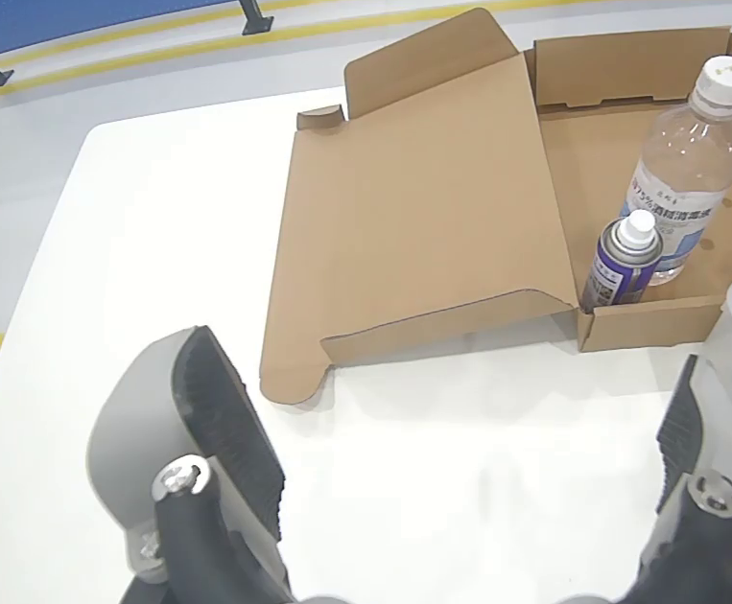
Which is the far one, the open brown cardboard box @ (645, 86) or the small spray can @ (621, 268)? open brown cardboard box
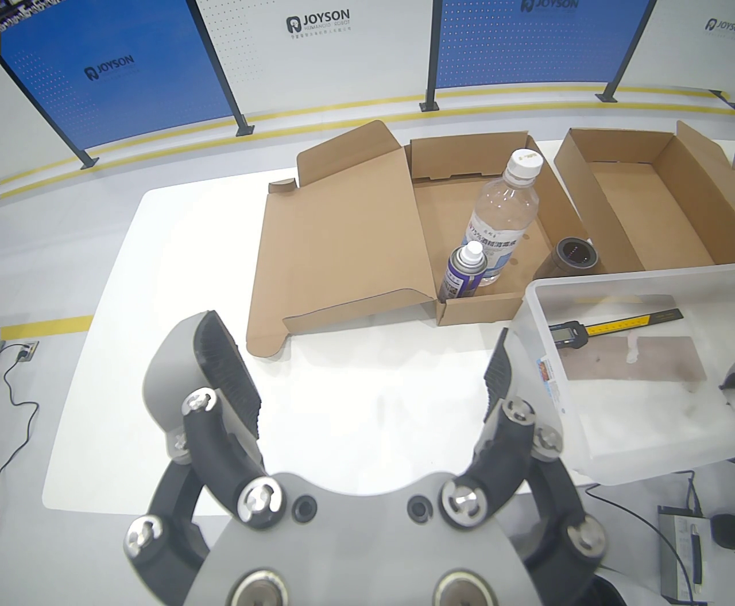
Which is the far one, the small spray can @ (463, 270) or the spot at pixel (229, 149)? spot at pixel (229, 149)
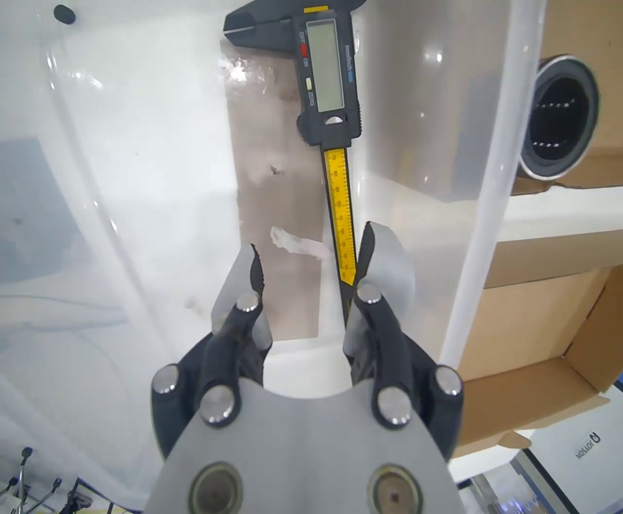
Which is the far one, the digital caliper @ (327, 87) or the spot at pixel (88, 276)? spot at pixel (88, 276)
